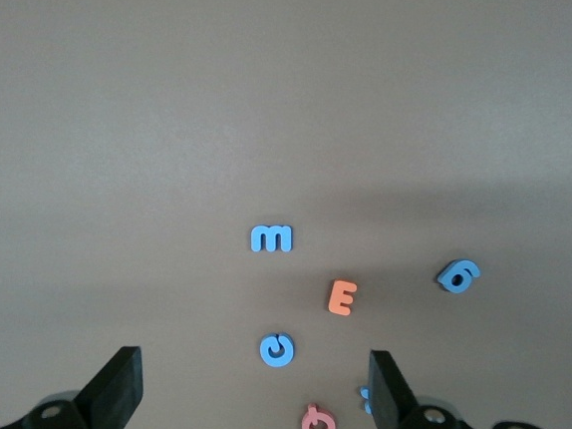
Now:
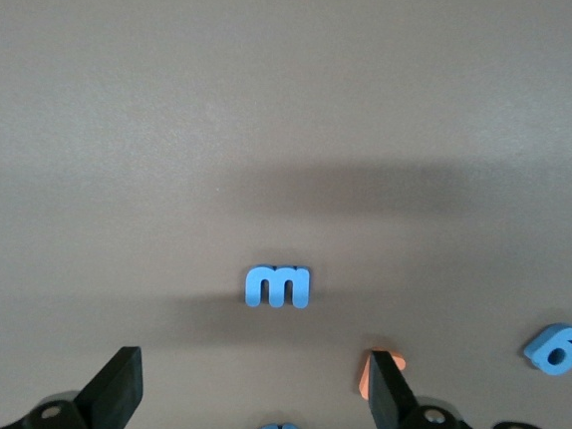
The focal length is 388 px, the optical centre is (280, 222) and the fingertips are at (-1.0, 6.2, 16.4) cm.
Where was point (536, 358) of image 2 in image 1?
[444, 282]
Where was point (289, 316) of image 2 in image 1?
[279, 258]
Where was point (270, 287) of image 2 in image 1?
[266, 238]
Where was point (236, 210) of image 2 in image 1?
[243, 190]
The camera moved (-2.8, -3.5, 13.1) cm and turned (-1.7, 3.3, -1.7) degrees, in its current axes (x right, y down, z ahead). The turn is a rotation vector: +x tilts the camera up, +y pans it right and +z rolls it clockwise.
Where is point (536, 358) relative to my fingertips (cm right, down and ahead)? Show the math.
Same point in image 1: (444, 282)
Lens distortion: small
With the camera's turn undone = (444, 282) rotated by (1.7, -3.3, 1.7) degrees = (416, 273)
Parallax in x = 416 - 536 = -120 px
Pixels from centre = 416 - 280 = 136 px
Depth = (focal length * move right - pixels from centre * move ahead) / parallax = (388 * (-2.8) - 136 * 13.1) / (-120) = (-1086.4 - 1781.6) / (-120) = -2868 / (-120) = 23.9 cm
Right of the camera ~ 16.0 cm
Down from the camera ~ 8.5 cm
Offset = (right, down, depth) - fingertips = (16.0, 8.5, 23.9) - (-1.0, 6.2, 16.4) = (17.0, 2.3, 7.5) cm
Would closing now pinch that exact spot? no
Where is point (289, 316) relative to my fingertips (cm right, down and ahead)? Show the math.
Same point in image 1: (279, 258)
Lens distortion: small
With the camera's turn undone = (279, 258) rotated by (1.7, -3.3, 1.7) degrees = (256, 246)
Parallax in y = 246 - 316 = -70 px
Pixels from centre = 246 - 222 = 24 px
Depth = (focal length * move down - pixels from centre * move ahead) / parallax = (388 * (-3.5) - 24 * 13.1) / (-70) = (-1358 - 314.4) / (-70) = -1672.4 / (-70) = 23.9 cm
Right of the camera = (x - centre x) * depth / focal length = (289 - 280) * 23.9 / 388 = 0.6 cm
Down from the camera = (y - centre y) * depth / focal length = (316 - 222) * 23.9 / 388 = 5.8 cm
Offset = (right, down, depth) - fingertips = (0.6, 5.8, 23.9) - (-1.0, 6.2, 16.4) = (1.6, -0.4, 7.5) cm
Would closing now pinch that exact spot? no
